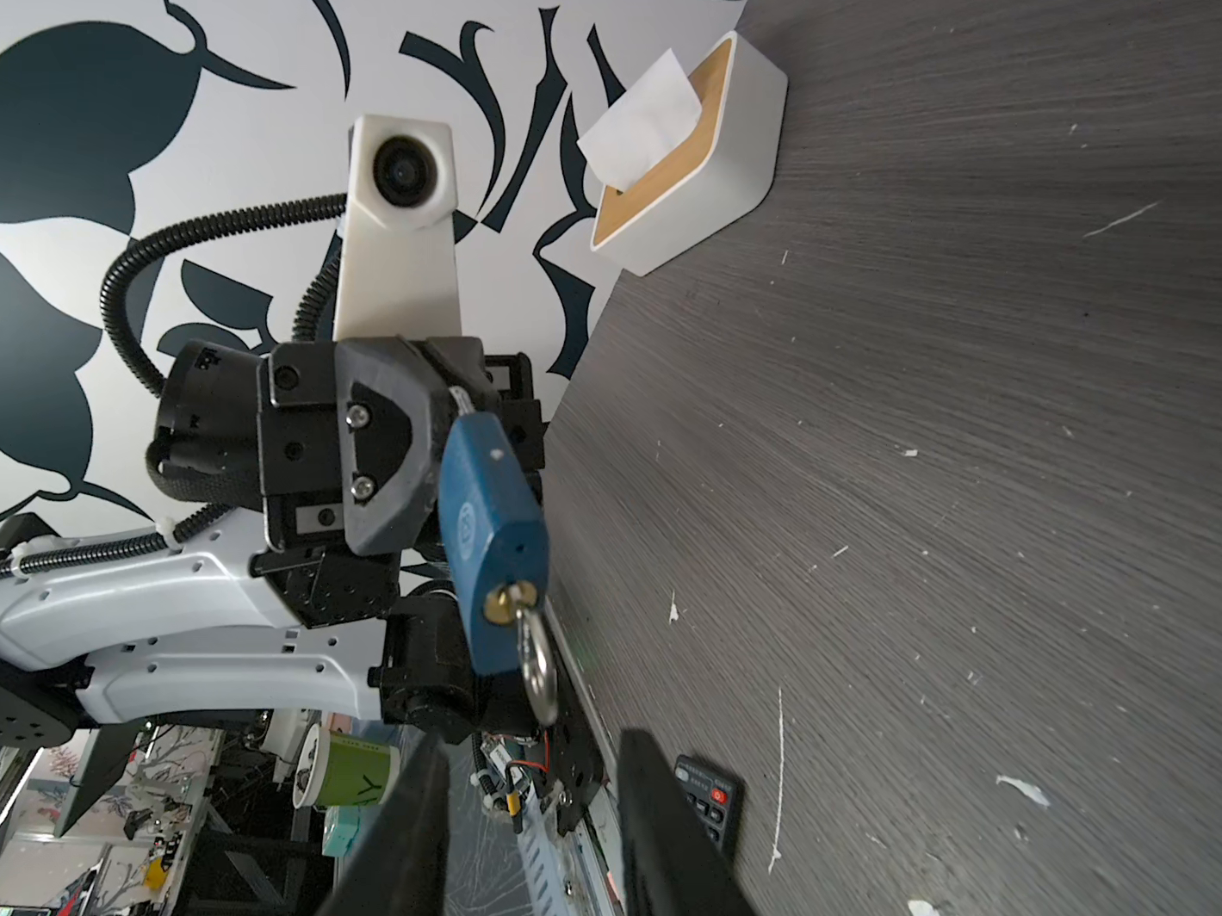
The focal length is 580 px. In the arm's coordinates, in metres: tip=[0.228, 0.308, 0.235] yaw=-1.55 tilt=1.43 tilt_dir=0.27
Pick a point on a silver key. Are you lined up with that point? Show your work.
Silver key: pixel (540, 665)
Going straight down, the gripper lands at: (1163, 901)
Offset right in the picture ≈ -0.002 m
Offset up in the picture ≈ 0.016 m
Picture right, in the arm's axes = (cos(yaw), sin(yaw)) = (cos(-1.55), sin(-1.55)) = (0.021, -1.000)
Picture up, in the arm's axes = (-sin(yaw), cos(yaw)) = (1.000, 0.021)
Move = offset right × picture right + offset up × picture up = -0.002 × (0.021, -1.000) + 0.016 × (1.000, 0.021) = (0.016, 0.002) m
New position = tip + move = (0.228, 0.308) + (0.016, 0.002) = (0.244, 0.310) m
Length of the move = √(0.016² + 0.002²) = 0.016 m
Lined up (within 0.02 m)? 0.016 < 0.02, so yes
